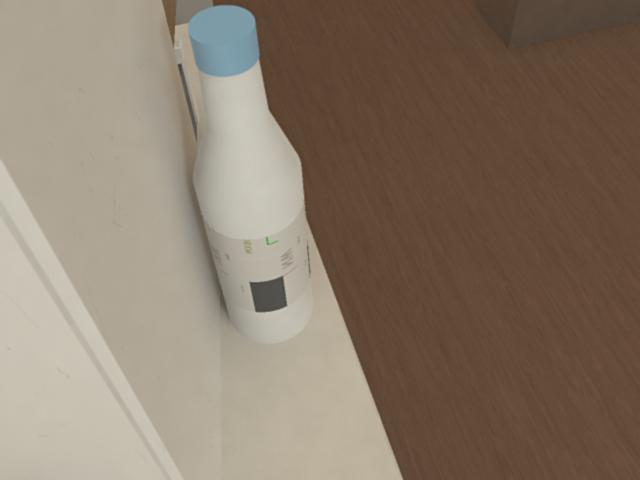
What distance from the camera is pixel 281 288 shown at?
418 mm

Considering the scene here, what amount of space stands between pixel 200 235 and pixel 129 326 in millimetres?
195

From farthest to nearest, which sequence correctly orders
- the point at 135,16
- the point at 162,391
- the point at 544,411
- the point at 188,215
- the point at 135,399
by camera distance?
the point at 544,411 → the point at 188,215 → the point at 135,16 → the point at 162,391 → the point at 135,399

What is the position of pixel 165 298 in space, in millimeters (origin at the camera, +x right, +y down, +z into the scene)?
(-67, 26, 297)

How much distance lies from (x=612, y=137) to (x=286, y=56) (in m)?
0.866

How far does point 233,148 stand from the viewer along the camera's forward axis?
0.337m

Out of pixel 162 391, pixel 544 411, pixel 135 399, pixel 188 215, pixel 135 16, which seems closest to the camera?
pixel 135 399

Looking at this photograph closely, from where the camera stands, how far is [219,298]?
1.597 ft

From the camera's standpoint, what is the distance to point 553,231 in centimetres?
145.7

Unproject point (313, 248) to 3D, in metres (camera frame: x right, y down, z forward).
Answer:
(-0.005, 0.006, 0.514)

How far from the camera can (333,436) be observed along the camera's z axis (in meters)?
0.423

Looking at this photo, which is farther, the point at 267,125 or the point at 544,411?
the point at 544,411

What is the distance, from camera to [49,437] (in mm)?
242

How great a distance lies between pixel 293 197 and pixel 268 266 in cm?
5.0

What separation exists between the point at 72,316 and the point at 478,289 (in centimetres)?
124.7

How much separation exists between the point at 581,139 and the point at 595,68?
282 millimetres

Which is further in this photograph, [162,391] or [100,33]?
[162,391]

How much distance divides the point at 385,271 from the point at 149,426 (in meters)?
1.175

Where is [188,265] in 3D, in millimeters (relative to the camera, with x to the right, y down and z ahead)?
(-71, 14, 367)

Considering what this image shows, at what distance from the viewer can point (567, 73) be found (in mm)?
1778

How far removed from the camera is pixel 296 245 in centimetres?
40.0

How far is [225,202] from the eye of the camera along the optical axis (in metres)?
0.355

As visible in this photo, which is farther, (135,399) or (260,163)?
(260,163)
